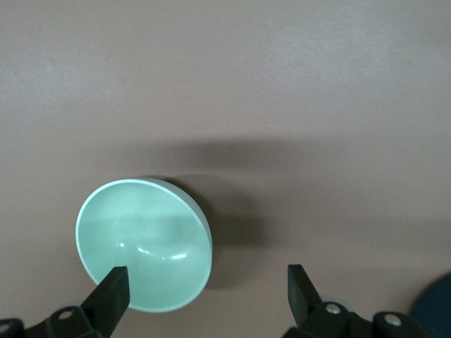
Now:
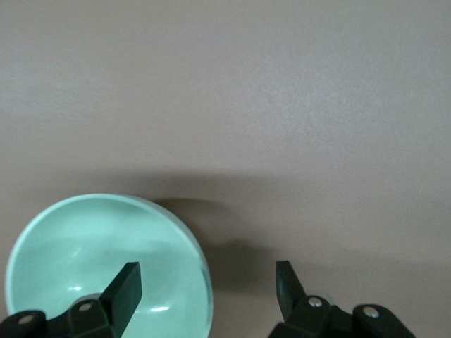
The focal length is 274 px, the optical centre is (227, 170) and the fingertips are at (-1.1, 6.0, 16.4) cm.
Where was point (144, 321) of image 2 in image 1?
[169, 264]
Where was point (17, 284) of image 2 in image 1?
[83, 243]
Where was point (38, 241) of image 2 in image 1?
[91, 215]
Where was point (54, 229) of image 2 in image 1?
[100, 206]
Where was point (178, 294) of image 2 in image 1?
[193, 246]
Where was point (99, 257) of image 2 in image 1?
[134, 223]
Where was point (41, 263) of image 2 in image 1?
[95, 230]
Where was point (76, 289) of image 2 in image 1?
[121, 245]
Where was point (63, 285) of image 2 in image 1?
[112, 243]
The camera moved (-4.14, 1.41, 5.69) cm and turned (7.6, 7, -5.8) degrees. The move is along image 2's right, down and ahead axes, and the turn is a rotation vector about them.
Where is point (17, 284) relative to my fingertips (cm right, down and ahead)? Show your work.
Same point in image 1: (83, 243)
Lens distortion: small, but there's too little parallax to triangulate reliably
Depth by eye ≈ 18.5 cm
Right of the camera ≈ -14.3 cm
Down from the camera ≈ 7.8 cm
From the fingertips = (right, down, depth) - fingertips = (-14.3, 7.8, 18.5) - (-1.1, 6.0, 16.4) = (-13.2, 1.8, 2.1) cm
Would closing now pinch that exact spot? no
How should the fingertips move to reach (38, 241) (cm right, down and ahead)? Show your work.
Same point in image 1: (91, 215)
Lens distortion: small
Corrected for the turn = (91, 215) rotated by (-7.6, -7, 5.8) degrees = (35, 241)
Parallax in x = 35 - 38 = -3 px, too small to triangulate
Depth by eye ≈ 18.6 cm
Right of the camera ≈ -13.0 cm
Down from the camera ≈ 4.9 cm
From the fingertips = (right, down, depth) - fingertips = (-13.0, 4.9, 18.6) - (-1.1, 6.0, 16.4) = (-11.9, -1.1, 2.2) cm
Would closing now pinch that exact spot? no
